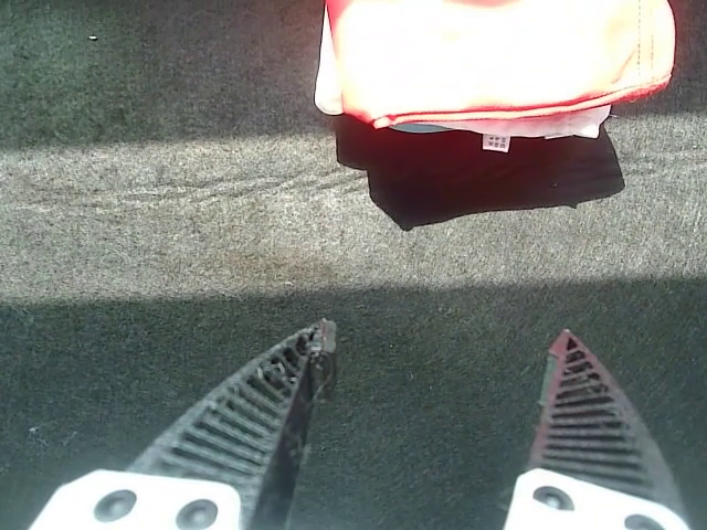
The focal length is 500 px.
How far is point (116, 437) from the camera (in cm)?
28.4
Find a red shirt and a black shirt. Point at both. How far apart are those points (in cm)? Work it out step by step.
Red shirt: at (498, 49), depth ≈ 22.3 cm
Black shirt: at (486, 182), depth ≈ 30.6 cm
Difference across the image ≈ 5.0 cm
Depth difference = 30.6 − 22.3 = 8.3 cm
Total distance = √(difference across the image² + depth difference²) = √(5.0² + 8.3²) = 9.7 cm
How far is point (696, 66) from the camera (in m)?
0.319
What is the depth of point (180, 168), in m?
0.299
